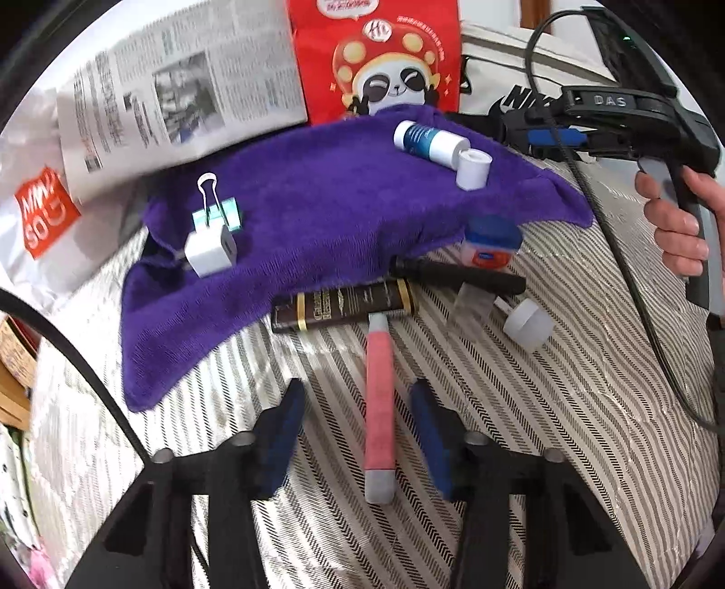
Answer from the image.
1. Looking at the picture, what's the actual width of the dark brown tube?
2.0 centimeters
2. Compute the norm of the vector from the green binder clip at pixel (216, 216) to the white cap at pixel (529, 325).
23.2 centimeters
3. Camera distance of the white cap?
12.0 centimeters
4. Pick the farther one: the black pen-like stick or the small white roll.
the small white roll
5. How far is the purple towel from where the picture was taken?
20.6 centimeters
6. Which one is more distant from the lens: the blue label or the white charger cube?
the blue label
7. How long does the dark brown tube measure from end to end?
7.7 centimeters
